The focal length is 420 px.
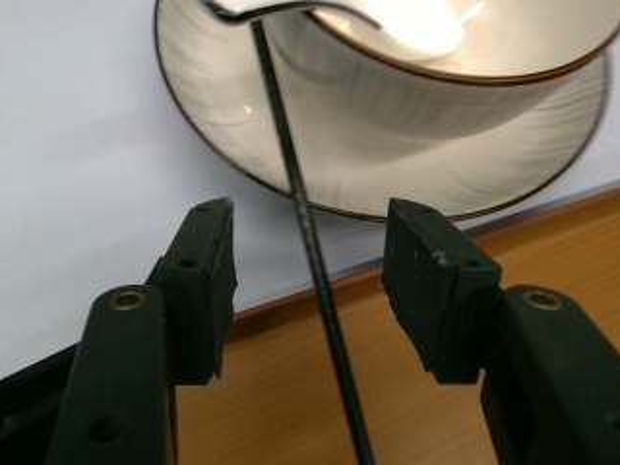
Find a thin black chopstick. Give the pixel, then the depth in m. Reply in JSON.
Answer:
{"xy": [312, 262], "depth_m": 0.125}

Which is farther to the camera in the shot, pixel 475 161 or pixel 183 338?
pixel 475 161

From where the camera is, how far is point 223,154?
0.140 meters

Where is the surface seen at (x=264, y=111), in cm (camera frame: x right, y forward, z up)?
(-1.9, 17.7, 5.1)

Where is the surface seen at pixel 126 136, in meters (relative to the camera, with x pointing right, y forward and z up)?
(-0.078, 0.174, 0.041)

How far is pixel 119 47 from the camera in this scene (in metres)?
0.190

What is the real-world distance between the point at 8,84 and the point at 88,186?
6.5 cm

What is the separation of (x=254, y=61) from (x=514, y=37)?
104 millimetres

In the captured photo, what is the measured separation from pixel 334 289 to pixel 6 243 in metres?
0.124

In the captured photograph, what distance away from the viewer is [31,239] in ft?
0.503

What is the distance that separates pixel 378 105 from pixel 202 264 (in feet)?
0.252

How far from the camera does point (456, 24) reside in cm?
17.3

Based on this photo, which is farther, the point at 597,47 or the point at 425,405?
the point at 425,405

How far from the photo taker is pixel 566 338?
66 mm

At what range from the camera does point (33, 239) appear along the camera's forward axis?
0.153 metres

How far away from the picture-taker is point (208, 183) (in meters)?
0.170

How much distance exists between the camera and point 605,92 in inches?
6.53

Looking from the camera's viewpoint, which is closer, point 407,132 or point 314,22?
point 314,22
